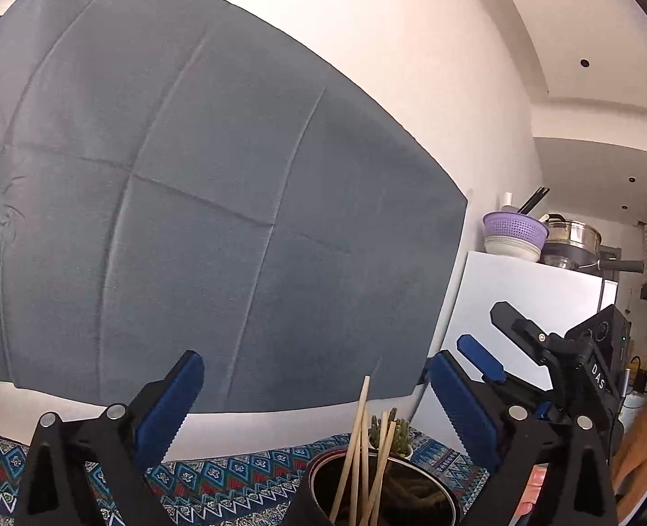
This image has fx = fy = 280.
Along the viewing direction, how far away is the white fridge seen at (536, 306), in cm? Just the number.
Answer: 61.7
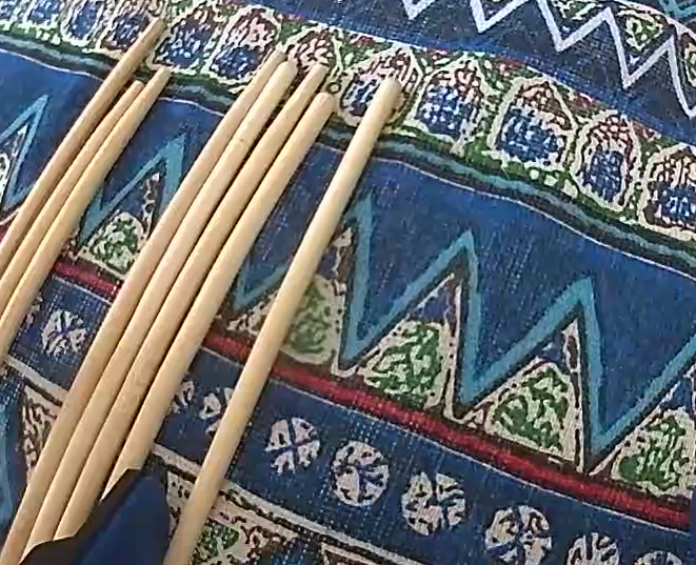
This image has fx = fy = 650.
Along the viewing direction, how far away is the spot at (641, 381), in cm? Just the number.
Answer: 11.6
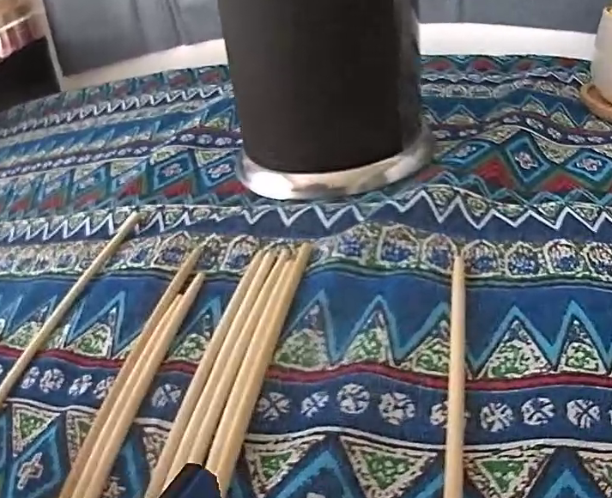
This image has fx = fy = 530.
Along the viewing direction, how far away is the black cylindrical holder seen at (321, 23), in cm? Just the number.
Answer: 23.2
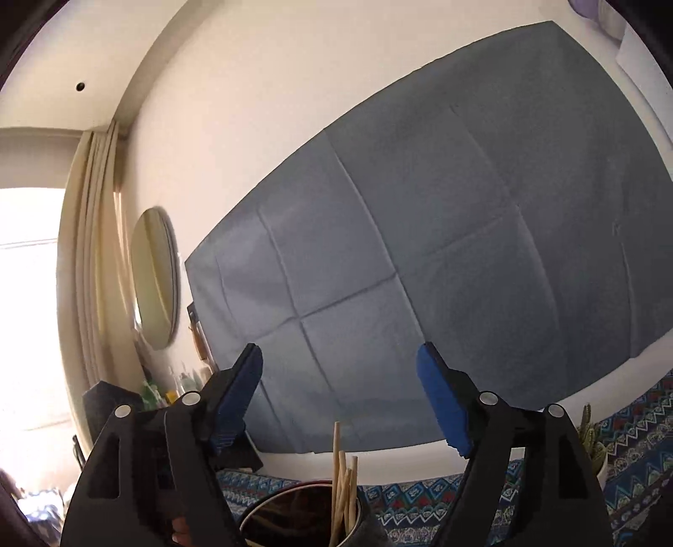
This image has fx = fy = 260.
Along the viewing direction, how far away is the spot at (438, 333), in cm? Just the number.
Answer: 36.1
